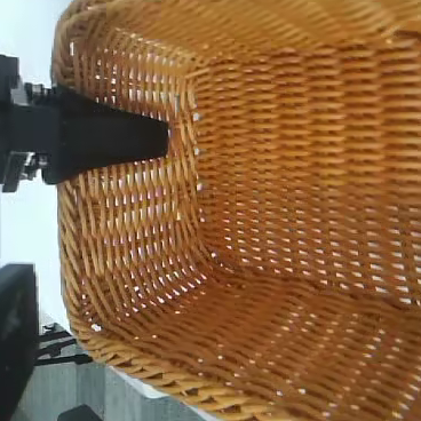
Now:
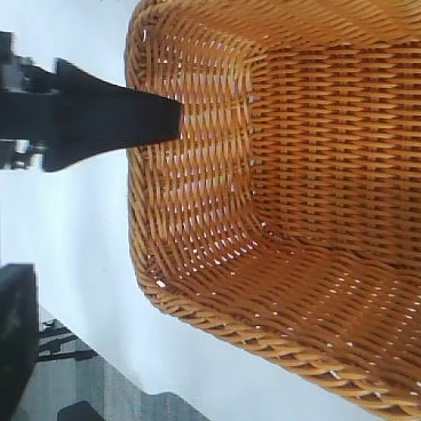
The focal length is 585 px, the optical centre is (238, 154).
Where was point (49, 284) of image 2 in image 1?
hidden
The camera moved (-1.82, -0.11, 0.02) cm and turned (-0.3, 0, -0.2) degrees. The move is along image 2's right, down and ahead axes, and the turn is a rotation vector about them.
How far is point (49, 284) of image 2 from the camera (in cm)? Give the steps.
In image 1: hidden, so can't triangulate
Depth by eye ≈ 61.2 cm
